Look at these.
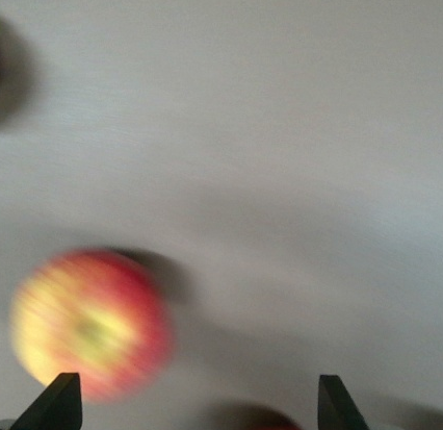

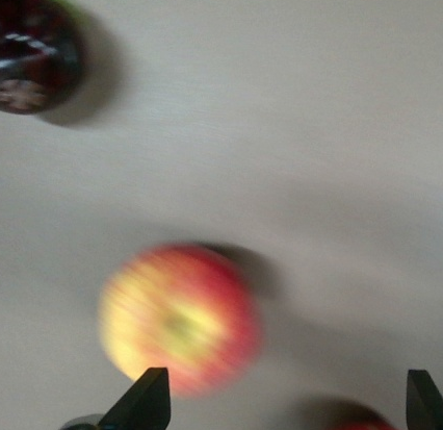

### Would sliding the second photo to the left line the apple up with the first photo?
yes

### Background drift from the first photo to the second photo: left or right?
right

